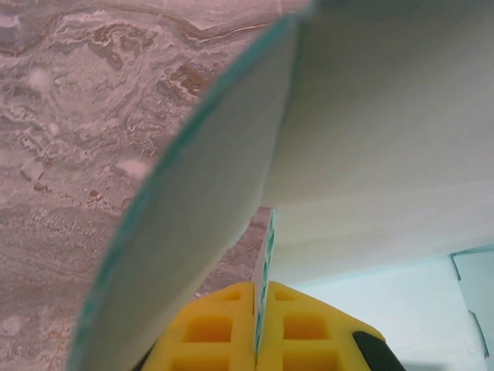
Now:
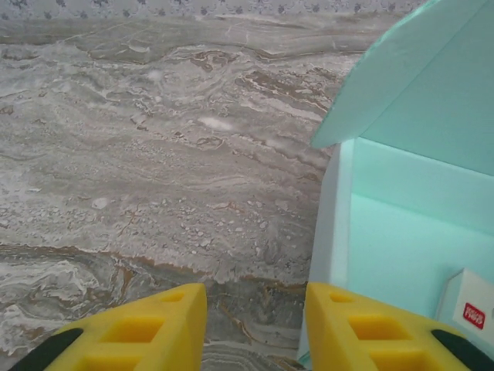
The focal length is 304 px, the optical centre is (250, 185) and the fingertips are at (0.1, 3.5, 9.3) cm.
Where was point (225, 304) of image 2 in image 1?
out of view
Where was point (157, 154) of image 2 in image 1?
[73, 234]
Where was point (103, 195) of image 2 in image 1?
[13, 313]
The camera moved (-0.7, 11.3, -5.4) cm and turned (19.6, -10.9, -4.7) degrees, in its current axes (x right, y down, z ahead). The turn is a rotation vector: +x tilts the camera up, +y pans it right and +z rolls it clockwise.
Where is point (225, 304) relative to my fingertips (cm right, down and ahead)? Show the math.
In image 1: out of view, so can't triangulate
Estimated depth: about 16.4 cm
Right of the camera = (x - centre x) * depth / focal length = (225 - 250) * 16.4 / 304 = -1.3 cm
Down from the camera = (y - centre y) * depth / focal length = (304 - 185) * 16.4 / 304 = 6.4 cm
Offset = (right, down, depth) - fingertips = (-1.3, 6.4, 16.4) - (0.1, 3.5, 9.3) = (-1.4, 2.9, 7.1) cm
Would the fingertips close on that exact spot? no
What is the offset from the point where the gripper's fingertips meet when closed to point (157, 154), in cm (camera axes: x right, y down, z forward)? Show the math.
In image 1: (73, 234)
Lens distortion: small
With the camera's turn undone = (73, 234) rotated by (-19.6, 10.9, 4.7) degrees = (122, 328)
Disparity in y = 328 - 154 = 174 px
Pixels from centre = 328 - 185 = 143 px
Depth = (focal length * move down - pixels from centre * move ahead) / disparity = (304 * 11.3 - 143 * (-5.4)) / 174 = (3435.2 - (-772.2)) / 174 = 4207.4 / 174 = 24.2 cm
Right of the camera = (x - centre x) * depth / focal length = (157 - 250) * 24.2 / 304 = -7.4 cm
Down from the camera = (y - centre y) * depth / focal length = (154 - 185) * 24.2 / 304 = -2.5 cm
Offset = (right, down, depth) - fingertips = (-7.4, -2.5, 24.2) - (0.1, 3.5, 9.3) = (-7.5, -6.0, 14.9) cm
Would the fingertips close on that exact spot? no
